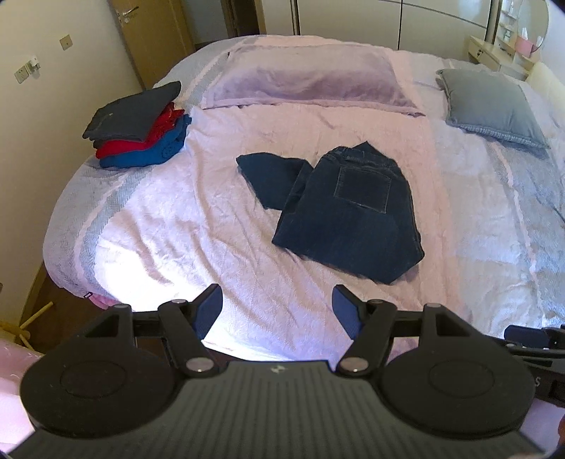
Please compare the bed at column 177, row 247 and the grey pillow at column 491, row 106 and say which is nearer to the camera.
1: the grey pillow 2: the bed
2
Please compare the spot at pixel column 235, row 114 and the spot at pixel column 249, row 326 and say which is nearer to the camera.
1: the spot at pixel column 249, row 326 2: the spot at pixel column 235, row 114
1
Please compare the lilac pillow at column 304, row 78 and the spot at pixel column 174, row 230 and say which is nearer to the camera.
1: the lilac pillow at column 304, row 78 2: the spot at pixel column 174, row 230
2
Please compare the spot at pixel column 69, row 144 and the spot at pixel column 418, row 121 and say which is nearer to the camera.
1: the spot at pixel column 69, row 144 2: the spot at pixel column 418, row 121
2
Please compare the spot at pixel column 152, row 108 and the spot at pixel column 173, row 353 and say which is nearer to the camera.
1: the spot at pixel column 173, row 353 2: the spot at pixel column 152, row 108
1
